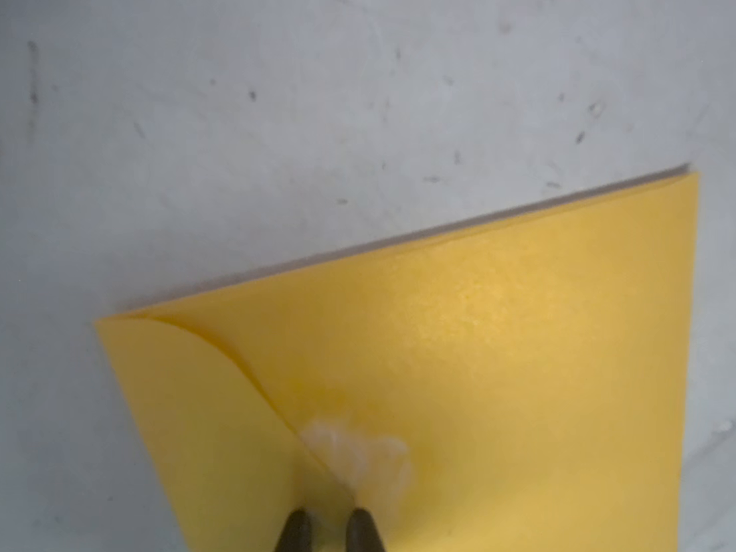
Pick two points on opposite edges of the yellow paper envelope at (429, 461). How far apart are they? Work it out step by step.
Actual size ≈ 11.0 cm
Edge pixels: (181, 524), (684, 398)
Apparent size = √((684 - 181)² + (524 - 398)²) = 519 px
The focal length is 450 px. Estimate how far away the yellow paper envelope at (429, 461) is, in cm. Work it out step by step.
Depth = focal length · actual size / apparent size = 450 · 11.0 / 519 = 9.5 cm
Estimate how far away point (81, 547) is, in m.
0.094
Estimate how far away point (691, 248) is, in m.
0.086
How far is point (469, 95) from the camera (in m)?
0.074
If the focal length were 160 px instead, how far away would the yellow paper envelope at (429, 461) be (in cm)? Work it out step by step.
Depth = focal length · actual size / apparent size = 160 · 11.0 / 519 = 3.4 cm
